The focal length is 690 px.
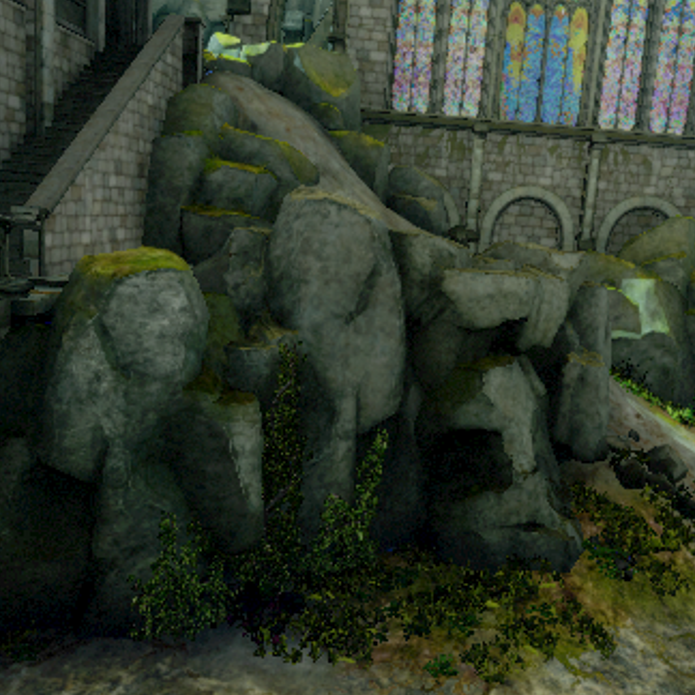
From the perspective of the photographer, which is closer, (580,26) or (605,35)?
(605,35)

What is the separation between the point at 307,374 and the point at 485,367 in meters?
4.08

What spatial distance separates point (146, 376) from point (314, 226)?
4.60 meters

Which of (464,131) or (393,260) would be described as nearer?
(393,260)

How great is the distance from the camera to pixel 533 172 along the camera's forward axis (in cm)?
2818

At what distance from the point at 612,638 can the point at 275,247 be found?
10503 mm

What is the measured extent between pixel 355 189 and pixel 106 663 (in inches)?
590

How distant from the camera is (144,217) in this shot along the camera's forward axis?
64.2 feet

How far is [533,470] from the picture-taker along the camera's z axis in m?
15.3

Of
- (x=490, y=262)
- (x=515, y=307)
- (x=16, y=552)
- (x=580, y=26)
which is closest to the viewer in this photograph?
(x=16, y=552)

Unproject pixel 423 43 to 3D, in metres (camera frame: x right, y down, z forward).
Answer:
(5.84, -22.80, 50.13)

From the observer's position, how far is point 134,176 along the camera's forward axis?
732 inches

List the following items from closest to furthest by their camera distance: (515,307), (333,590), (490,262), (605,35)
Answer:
(333,590)
(515,307)
(490,262)
(605,35)

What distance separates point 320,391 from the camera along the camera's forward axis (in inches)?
593

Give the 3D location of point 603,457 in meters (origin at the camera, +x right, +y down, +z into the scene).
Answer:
(7.16, 3.04, 18.63)

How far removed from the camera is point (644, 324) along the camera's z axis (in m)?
24.2

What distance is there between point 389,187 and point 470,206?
12.2 feet

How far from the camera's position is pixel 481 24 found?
65.8 m

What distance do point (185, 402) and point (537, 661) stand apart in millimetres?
8119

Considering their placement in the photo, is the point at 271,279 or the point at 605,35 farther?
the point at 605,35

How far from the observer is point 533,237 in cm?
2891

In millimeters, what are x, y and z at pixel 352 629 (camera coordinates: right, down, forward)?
(168, 5476, 13702)

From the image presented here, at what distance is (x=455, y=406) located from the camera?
15.3 meters
